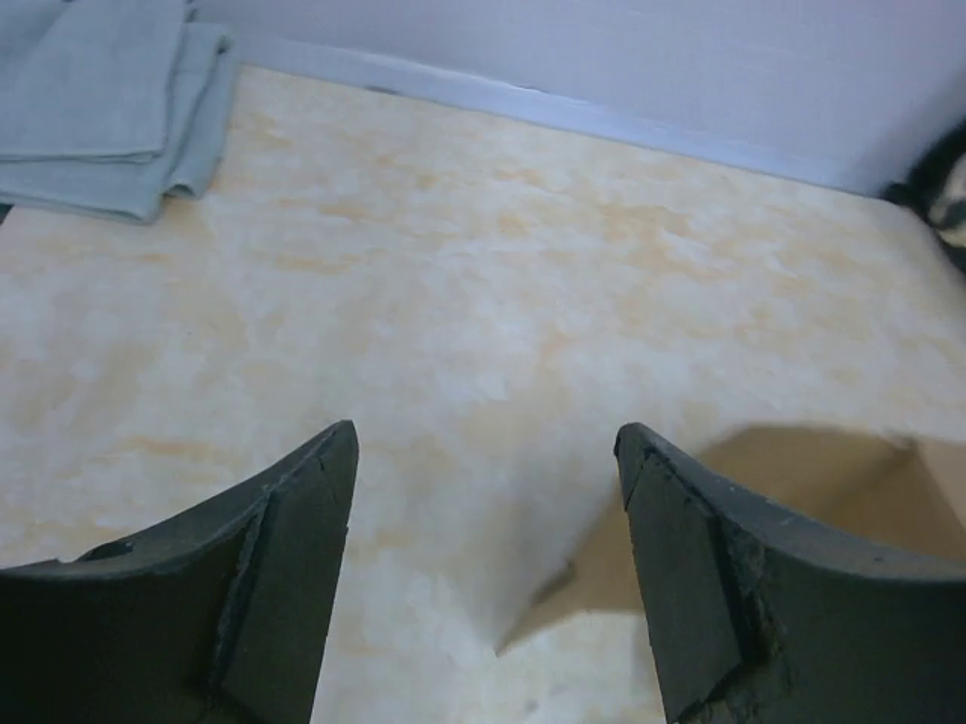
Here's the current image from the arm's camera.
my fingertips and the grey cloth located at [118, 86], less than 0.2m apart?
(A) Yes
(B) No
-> B
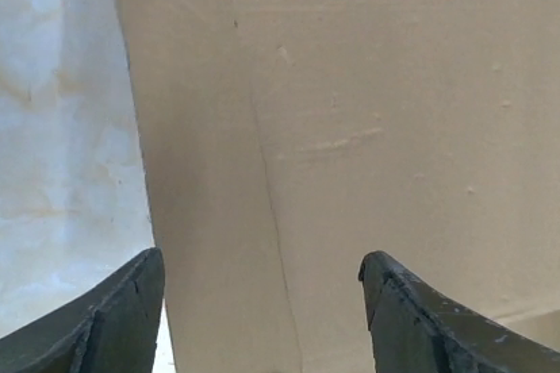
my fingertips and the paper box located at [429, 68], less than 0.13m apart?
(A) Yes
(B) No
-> B
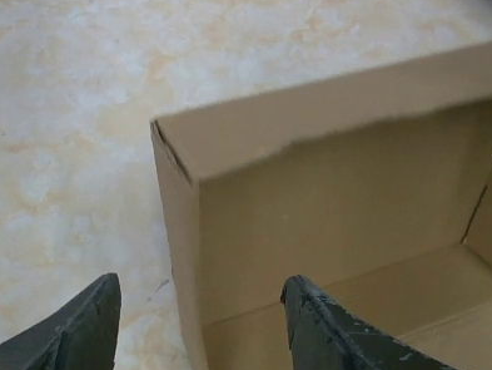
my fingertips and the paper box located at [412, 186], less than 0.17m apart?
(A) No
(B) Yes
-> A
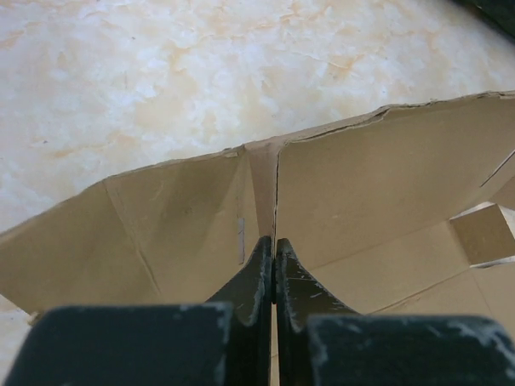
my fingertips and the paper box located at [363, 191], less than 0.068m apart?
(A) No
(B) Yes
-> A
